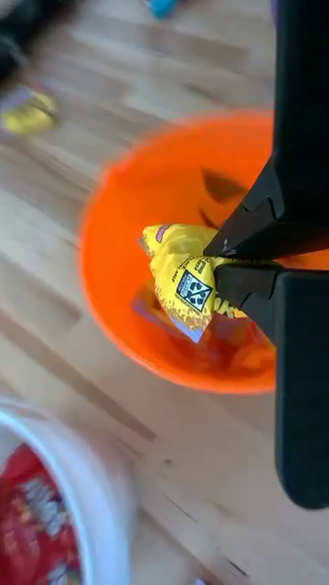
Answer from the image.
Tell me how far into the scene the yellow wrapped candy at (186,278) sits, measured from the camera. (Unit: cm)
10.0 cm.
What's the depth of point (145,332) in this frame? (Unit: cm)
16.3 cm.
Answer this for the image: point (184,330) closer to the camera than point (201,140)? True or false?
True.
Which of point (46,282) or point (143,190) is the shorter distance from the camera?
Point (143,190).
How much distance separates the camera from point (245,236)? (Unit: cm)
7.2 cm.
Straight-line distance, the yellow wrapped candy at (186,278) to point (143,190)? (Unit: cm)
10.5 cm.
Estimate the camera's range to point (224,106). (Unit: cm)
32.0 cm.
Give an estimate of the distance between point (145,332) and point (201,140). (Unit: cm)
11.6 cm.
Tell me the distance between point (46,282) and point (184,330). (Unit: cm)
21.3 cm.
